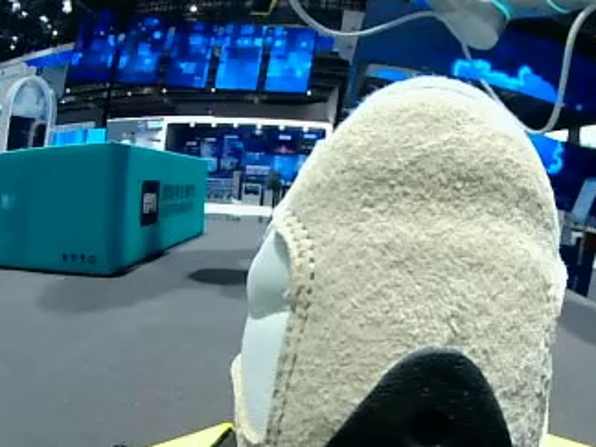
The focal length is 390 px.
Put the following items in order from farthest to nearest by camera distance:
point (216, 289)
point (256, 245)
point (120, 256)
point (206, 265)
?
point (256, 245), point (206, 265), point (120, 256), point (216, 289)

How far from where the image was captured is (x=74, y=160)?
0.37m

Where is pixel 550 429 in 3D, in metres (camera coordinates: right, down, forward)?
(0.120, 0.099, 0.140)

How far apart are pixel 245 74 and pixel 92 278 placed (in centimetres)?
563.6

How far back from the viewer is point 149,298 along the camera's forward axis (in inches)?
12.95

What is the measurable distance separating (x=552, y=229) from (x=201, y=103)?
6.21 meters

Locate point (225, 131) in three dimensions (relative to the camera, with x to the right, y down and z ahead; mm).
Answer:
(-1155, -1424, 5859)

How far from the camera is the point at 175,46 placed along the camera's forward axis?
550.6 cm

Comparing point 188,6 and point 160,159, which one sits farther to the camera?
point 188,6

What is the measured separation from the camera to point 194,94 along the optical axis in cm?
574.6

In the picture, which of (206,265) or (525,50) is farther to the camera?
(525,50)

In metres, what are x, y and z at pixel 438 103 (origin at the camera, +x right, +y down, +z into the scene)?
(0.020, -0.018, 0.054)

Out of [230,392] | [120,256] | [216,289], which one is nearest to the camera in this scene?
[230,392]

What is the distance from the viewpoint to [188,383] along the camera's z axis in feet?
0.62

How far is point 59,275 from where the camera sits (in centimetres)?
38.6

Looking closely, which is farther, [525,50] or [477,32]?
[525,50]

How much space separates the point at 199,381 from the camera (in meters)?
0.19

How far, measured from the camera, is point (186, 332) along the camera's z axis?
0.845ft

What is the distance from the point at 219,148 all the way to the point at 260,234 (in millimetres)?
5367

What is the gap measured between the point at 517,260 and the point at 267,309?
0.04 meters

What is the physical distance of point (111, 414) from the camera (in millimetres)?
151

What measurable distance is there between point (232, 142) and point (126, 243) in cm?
565.0

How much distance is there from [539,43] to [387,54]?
113.2 cm
